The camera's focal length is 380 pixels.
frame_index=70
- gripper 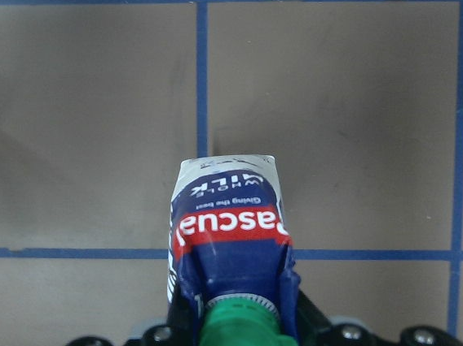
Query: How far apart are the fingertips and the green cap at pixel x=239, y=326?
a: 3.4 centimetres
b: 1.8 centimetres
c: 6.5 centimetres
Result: a
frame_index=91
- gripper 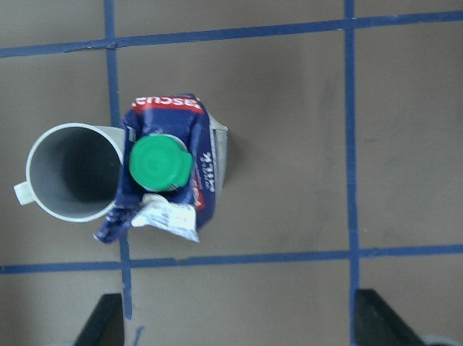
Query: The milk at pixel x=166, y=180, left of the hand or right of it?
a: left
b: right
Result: a
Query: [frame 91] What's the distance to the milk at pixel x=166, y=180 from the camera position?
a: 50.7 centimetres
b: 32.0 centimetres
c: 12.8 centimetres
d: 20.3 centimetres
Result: d
